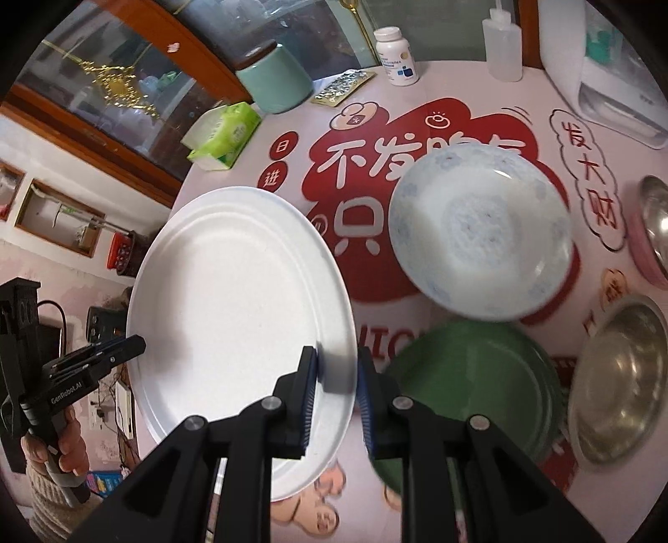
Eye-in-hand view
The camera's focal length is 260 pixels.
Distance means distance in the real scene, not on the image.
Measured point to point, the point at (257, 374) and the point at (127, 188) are 1469 millimetres apart.
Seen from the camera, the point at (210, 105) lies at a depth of 1162 millimetres.
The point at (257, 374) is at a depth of 152 millimetres.
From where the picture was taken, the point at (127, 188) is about 960 millimetres away.
